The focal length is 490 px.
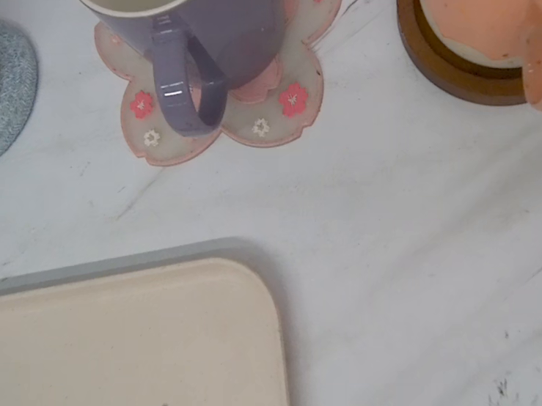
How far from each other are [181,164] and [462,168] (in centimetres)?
15.3

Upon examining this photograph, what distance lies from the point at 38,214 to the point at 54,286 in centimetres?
4.1

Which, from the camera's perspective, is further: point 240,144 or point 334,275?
point 240,144

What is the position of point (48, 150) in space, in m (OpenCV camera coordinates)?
(-0.130, -0.031, 0.312)

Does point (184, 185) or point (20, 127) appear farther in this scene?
point (20, 127)

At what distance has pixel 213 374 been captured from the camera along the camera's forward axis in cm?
25.4

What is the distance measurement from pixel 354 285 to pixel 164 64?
0.429ft

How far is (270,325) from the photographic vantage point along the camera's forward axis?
0.25 m

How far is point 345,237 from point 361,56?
0.10 meters

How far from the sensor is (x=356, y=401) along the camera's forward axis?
0.770ft

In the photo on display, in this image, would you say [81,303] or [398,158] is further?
[81,303]

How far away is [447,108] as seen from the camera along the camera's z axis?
248 mm

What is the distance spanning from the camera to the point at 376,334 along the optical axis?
23.8 cm

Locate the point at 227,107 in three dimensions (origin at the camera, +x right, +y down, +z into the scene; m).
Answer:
(-0.023, -0.052, 0.281)

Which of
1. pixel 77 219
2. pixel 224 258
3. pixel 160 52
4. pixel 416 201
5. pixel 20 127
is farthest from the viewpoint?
pixel 20 127

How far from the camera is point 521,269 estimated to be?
0.22 m

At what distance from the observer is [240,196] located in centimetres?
27.1

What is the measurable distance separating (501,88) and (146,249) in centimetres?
20.3

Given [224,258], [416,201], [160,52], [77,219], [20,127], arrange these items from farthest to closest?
[20,127]
[77,219]
[224,258]
[416,201]
[160,52]

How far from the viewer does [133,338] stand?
0.885 ft

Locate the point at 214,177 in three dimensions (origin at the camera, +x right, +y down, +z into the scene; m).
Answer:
(-0.030, -0.014, 0.278)

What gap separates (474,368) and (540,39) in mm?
140

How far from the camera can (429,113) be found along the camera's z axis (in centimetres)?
25.0
